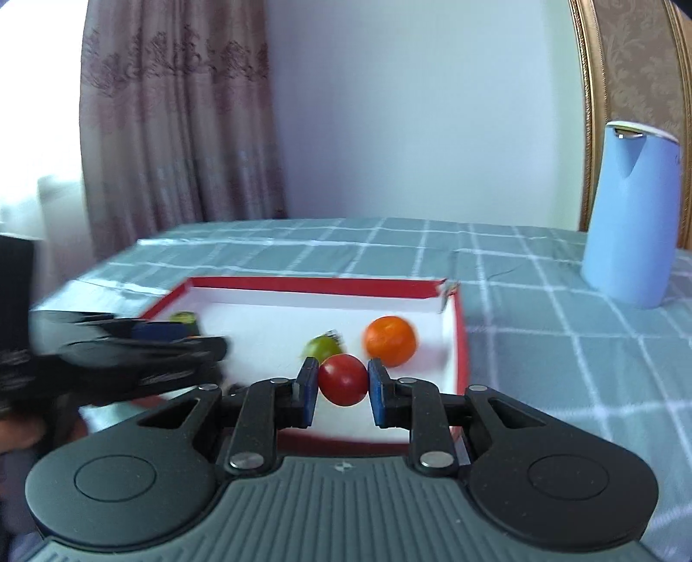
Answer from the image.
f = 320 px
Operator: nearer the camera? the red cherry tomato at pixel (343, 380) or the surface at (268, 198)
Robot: The red cherry tomato at pixel (343, 380) is in front.
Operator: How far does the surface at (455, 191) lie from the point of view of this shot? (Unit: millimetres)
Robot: 1036 mm or so.
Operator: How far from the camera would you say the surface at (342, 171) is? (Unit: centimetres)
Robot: I'd estimate 124.2 cm.
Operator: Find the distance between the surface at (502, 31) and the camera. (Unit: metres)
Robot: Looks like 0.685 m.
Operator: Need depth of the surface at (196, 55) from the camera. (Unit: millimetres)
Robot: 852 mm from the camera.
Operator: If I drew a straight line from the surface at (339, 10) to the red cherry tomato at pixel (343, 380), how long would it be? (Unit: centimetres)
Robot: My estimate is 137.1 cm.
